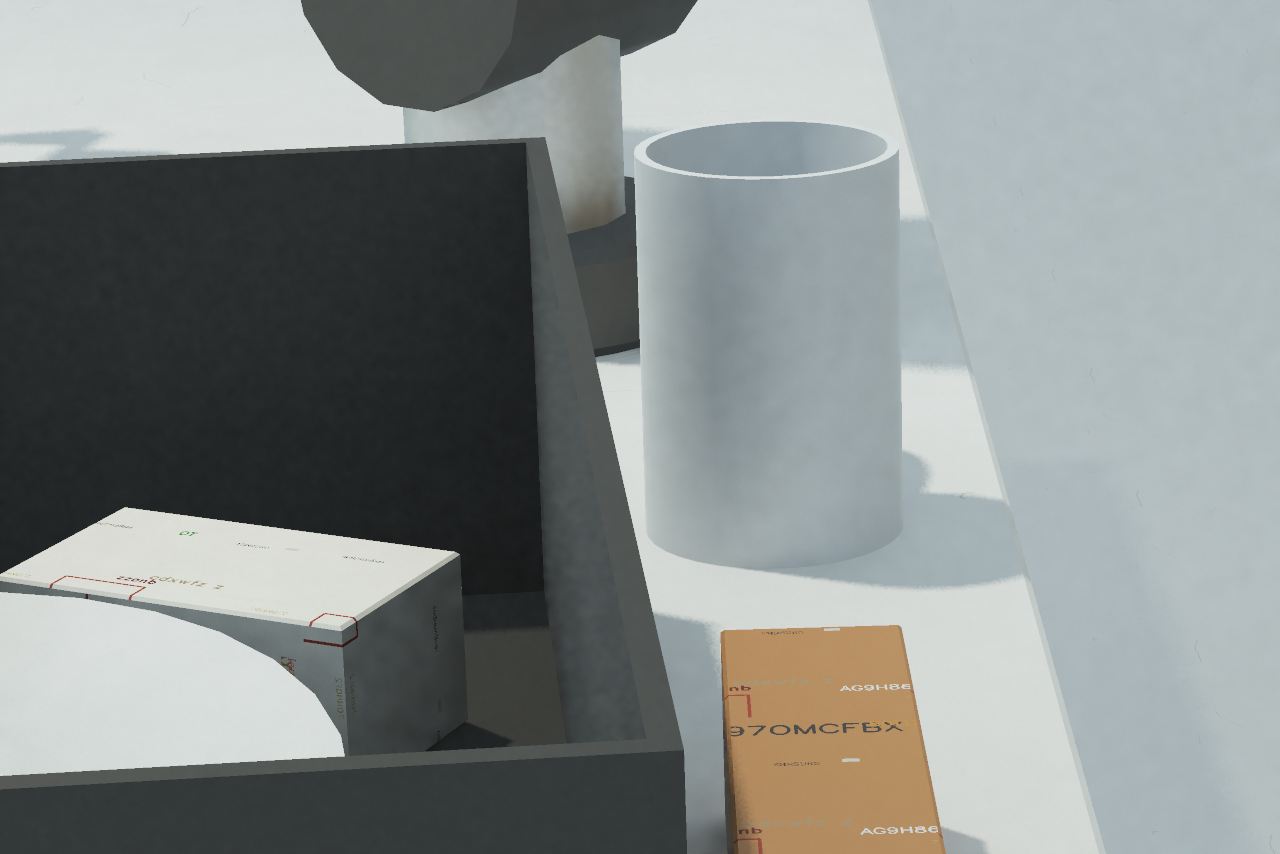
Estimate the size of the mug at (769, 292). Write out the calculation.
Real span ≈ 12.4 cm
Edges: (765, 119), (776, 568)
Apparent span = √((776 − 765)² + (568 − 119)²) = 449 px
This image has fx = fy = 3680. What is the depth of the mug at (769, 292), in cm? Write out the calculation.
Depth = focal length × real span / apparent span = 3680 × 12.4 / 449 = 101.6 cm
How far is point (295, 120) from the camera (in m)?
1.493
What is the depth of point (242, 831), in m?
0.526
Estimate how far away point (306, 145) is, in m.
1.449
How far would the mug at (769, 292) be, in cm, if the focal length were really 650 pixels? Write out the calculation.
Depth = focal length × real span / apparent span = 650 × 12.4 / 449 = 18.0 cm
